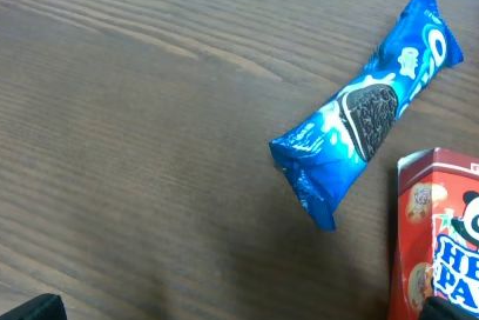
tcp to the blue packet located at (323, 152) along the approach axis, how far Roughly 4.0 inches.
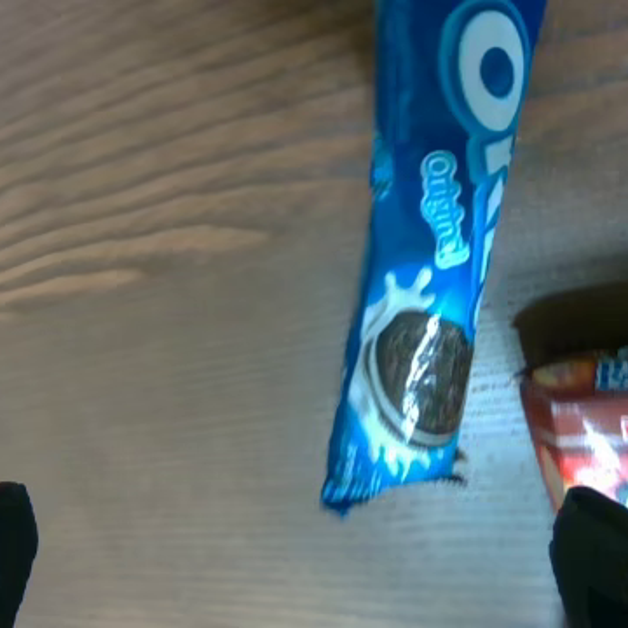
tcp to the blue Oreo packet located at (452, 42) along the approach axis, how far Roughly 3.4 inches.
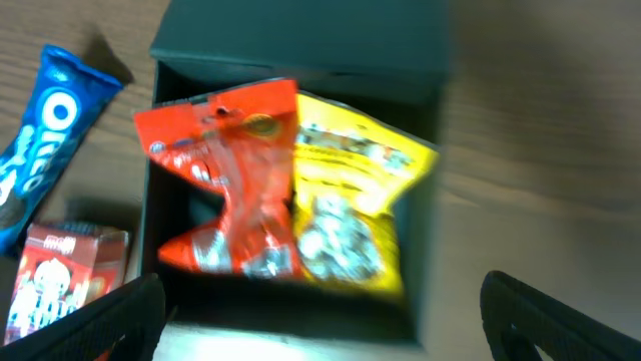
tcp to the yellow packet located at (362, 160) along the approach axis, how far Roughly 6.3 inches.
